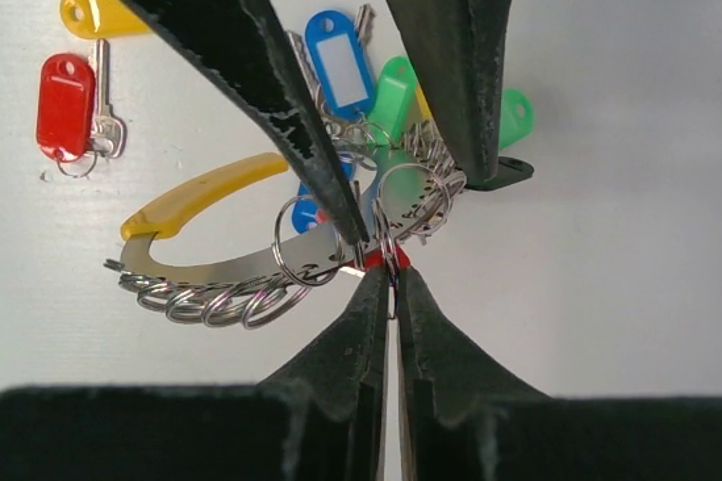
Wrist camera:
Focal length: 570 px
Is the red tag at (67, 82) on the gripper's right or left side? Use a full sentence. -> The lateral correction needed for the red tag at (67, 82) is to the left.
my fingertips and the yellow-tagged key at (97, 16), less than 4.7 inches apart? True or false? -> False
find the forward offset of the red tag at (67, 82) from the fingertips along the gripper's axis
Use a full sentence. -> Along where the gripper points, the separation between its tips and the red tag at (67, 82) is 4.7 inches.
